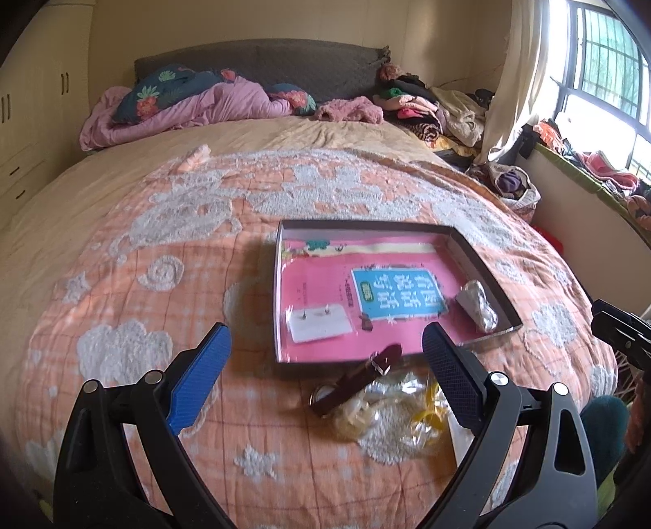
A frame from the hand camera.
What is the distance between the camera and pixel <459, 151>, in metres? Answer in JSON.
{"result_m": 1.47}
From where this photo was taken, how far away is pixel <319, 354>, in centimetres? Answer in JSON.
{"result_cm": 24}
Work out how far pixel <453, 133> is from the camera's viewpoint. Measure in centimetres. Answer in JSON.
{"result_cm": 142}
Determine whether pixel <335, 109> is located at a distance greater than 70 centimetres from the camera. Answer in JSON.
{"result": true}
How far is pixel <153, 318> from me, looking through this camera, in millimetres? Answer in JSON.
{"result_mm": 248}
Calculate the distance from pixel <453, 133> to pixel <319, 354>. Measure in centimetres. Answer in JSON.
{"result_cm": 179}
